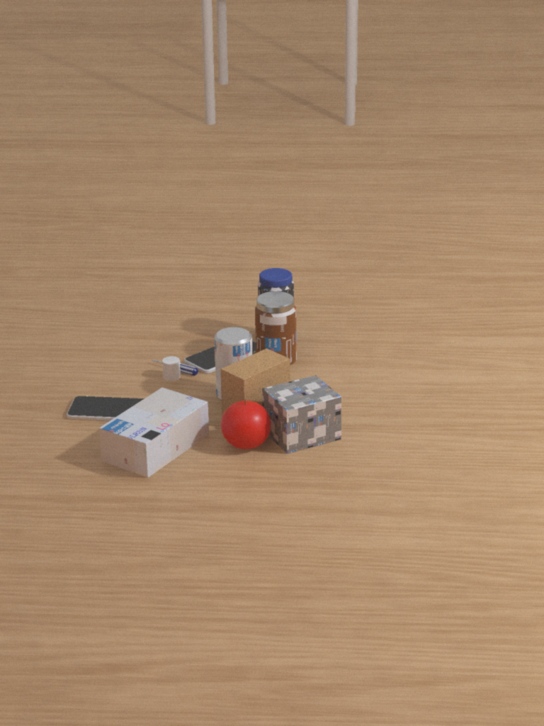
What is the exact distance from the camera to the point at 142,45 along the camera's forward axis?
4.844m

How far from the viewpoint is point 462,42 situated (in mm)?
4832

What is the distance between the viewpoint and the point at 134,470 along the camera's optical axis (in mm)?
2460

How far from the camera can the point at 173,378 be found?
2751mm

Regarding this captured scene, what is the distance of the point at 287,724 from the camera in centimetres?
190.6

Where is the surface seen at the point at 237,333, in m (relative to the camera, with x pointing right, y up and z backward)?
(-0.060, 0.052, -2.646)

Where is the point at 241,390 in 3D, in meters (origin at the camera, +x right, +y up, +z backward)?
(-0.052, -0.046, -2.559)

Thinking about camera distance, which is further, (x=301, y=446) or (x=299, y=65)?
(x=299, y=65)

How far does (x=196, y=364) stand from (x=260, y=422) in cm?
33.8

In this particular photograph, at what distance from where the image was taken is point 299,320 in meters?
2.976

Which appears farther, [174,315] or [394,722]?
[174,315]

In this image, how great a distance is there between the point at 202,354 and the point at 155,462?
16.55 inches

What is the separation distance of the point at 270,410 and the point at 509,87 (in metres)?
2.158

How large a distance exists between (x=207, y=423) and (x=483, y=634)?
68.8 centimetres

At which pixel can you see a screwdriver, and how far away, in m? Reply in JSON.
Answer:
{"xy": [185, 369], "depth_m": 2.769}

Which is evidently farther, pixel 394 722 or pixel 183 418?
pixel 183 418

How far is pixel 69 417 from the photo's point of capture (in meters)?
2.626

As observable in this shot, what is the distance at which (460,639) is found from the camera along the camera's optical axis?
205.7 centimetres
